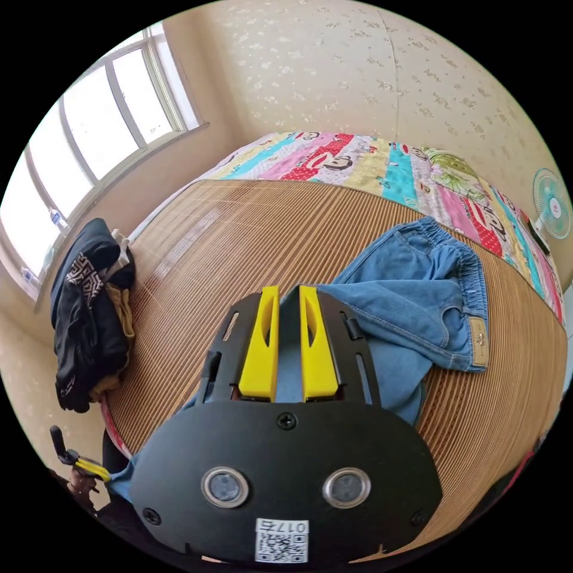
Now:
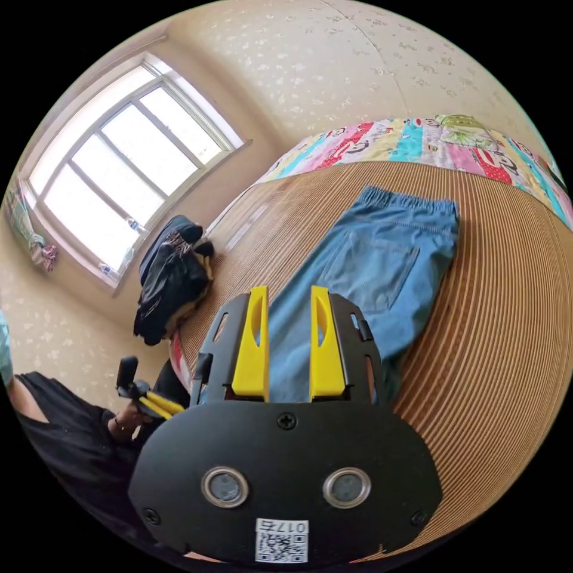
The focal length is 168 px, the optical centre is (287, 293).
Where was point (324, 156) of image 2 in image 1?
[293, 163]
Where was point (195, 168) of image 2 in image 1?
[136, 148]
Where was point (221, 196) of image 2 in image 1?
[158, 186]
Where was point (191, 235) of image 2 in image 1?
[105, 257]
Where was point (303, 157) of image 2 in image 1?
[265, 157]
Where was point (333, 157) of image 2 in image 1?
[307, 168]
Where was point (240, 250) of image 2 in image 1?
[168, 295]
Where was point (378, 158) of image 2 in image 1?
[367, 188]
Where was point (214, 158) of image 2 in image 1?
[161, 138]
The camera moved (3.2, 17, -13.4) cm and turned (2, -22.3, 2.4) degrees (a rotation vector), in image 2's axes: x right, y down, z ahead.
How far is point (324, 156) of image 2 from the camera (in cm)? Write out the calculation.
In image 1: (293, 163)
Lens distortion: too large to triangulate
Depth by eye: about 65.7 cm
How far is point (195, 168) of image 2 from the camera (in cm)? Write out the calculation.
In image 1: (136, 148)
Lens distortion: too large to triangulate
Depth by eye: about 119.9 cm
